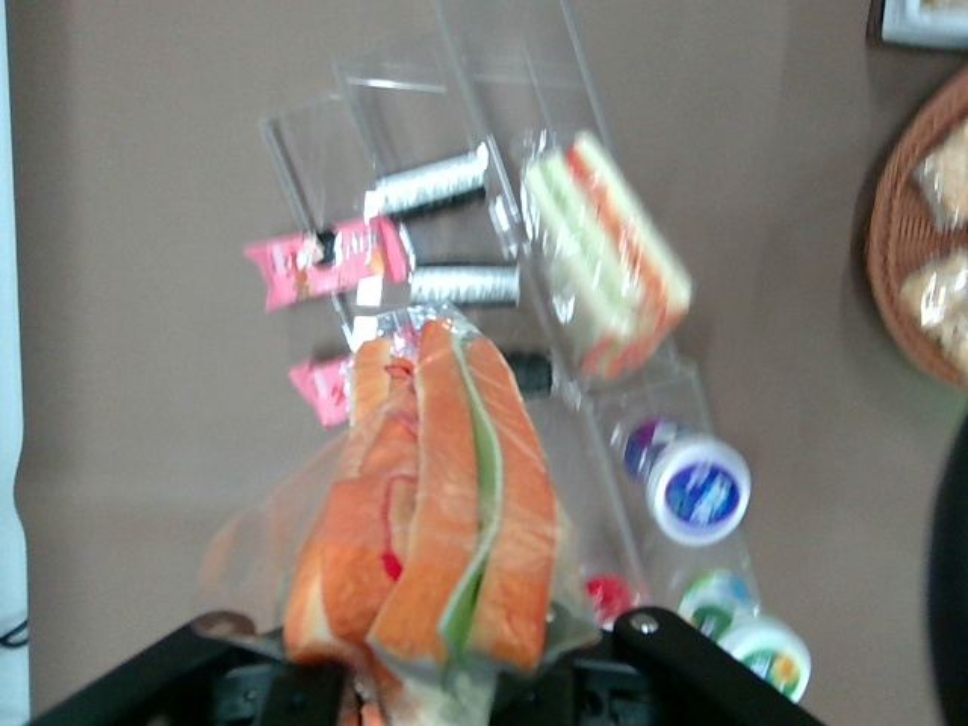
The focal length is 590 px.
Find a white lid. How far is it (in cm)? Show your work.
Location: (698, 492)
Endpoints: (674, 538), (722, 442)
Size in the image = sqrt((722 - 674)^2 + (538 - 442)^2) = 107 px
Physical size: about 6.2 cm
Distance from the camera = focal length * physical size / size in the image = 590 * 6.2 / 107 = 34.2 cm
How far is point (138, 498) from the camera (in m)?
0.57
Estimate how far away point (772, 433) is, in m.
0.56
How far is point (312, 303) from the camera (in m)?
0.54
